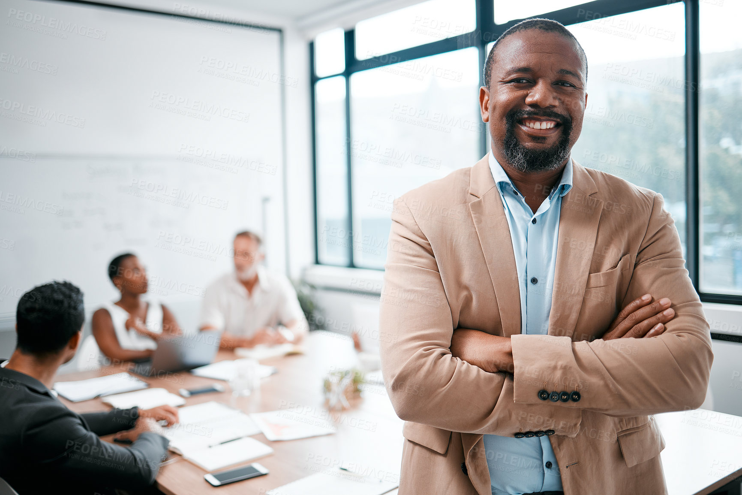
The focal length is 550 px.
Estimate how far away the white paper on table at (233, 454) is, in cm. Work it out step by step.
Edges: (183, 455), (272, 449)
True size ≈ 32.0 cm
Size in pixels = √((272 - 183)² + (455 - 449)²) = 89 px
Distance = focal length · true size / size in pixels = 550 · 32.0 / 89 = 197.8 cm
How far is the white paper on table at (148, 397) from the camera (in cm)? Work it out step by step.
Edges: (105, 402), (179, 396)
True size ≈ 34.8 cm
Size in pixels = √((179 - 105)² + (402 - 396)²) = 74 px
Distance = focal length · true size / size in pixels = 550 · 34.8 / 74 = 258.6 cm
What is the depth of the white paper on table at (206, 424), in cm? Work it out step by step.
Edges: (166, 437), (248, 415)
True size ≈ 34.0 cm
Size in pixels = √((248 - 166)² + (437 - 415)²) = 85 px
Distance = focal length · true size / size in pixels = 550 · 34.0 / 85 = 220.0 cm
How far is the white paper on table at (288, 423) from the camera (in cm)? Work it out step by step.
Edges: (250, 414), (335, 430)
True size ≈ 34.8 cm
Size in pixels = √((335 - 250)² + (430 - 414)²) = 86 px
Distance = focal length · true size / size in pixels = 550 · 34.8 / 86 = 222.6 cm
